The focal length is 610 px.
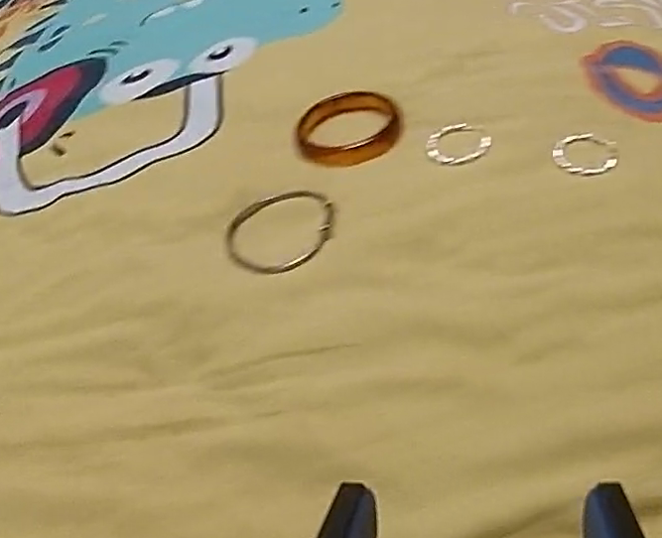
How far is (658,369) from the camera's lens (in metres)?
0.249

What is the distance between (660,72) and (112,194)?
17.29 inches

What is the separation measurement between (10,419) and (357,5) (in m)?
0.512

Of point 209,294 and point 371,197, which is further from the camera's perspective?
point 371,197

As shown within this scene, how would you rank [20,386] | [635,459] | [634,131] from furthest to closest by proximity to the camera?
[634,131], [20,386], [635,459]

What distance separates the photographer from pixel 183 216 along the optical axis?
1.333 ft

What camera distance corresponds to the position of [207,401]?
301 millimetres

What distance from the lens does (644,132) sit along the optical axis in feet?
1.227

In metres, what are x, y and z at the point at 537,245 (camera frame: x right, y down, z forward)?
(0.112, -0.014, 0.319)

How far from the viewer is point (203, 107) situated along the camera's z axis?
0.500m

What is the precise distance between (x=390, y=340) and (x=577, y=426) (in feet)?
0.330

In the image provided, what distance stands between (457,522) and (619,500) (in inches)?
5.71

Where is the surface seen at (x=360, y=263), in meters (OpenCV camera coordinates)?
(0.016, -0.003, 0.340)

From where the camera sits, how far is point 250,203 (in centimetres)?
39.9

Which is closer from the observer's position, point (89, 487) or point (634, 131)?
point (89, 487)

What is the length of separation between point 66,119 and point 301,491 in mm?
477

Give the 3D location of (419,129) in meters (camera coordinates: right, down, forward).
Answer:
(0.058, -0.098, 0.416)

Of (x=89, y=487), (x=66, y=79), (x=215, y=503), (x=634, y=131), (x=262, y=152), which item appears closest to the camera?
(x=215, y=503)

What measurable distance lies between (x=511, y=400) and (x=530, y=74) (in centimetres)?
29.1

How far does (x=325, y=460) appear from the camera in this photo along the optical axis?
0.861 feet

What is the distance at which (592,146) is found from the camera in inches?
14.50

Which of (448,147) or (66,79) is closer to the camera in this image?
(448,147)

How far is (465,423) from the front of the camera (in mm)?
257
